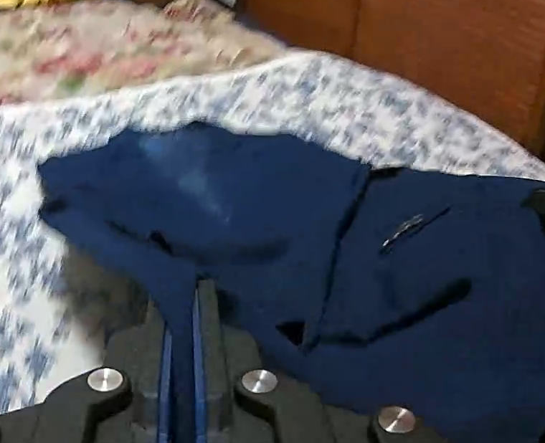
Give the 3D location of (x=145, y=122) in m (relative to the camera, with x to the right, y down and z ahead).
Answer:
(-0.217, -0.172, 0.730)

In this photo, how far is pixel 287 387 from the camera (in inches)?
3.28

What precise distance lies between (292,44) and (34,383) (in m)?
1.466

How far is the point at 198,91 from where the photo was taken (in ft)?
2.817

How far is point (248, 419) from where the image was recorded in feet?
0.258

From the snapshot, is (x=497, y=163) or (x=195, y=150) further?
(x=497, y=163)

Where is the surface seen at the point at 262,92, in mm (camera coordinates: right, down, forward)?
(-16, -266, 896)

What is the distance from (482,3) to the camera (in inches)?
33.85

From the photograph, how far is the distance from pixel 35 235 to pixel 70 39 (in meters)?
1.026

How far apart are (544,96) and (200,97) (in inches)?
29.32

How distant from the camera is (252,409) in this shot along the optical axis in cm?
8.0

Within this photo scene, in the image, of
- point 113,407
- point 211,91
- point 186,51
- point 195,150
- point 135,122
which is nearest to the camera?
point 113,407

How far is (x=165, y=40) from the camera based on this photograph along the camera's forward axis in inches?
48.68

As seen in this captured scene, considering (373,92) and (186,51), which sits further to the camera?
(186,51)

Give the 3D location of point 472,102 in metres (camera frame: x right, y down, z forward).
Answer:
(0.496, -0.270, 0.968)

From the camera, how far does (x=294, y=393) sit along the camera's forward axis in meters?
0.082

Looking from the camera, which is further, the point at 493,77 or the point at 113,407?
the point at 493,77

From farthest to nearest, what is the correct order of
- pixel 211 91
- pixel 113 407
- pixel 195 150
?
pixel 211 91 → pixel 195 150 → pixel 113 407

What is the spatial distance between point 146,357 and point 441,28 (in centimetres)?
112.6

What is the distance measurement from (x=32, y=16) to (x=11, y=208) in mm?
1193

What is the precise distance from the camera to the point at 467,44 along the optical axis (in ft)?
3.065

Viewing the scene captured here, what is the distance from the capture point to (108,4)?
57.12 inches

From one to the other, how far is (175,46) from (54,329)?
40.38 inches
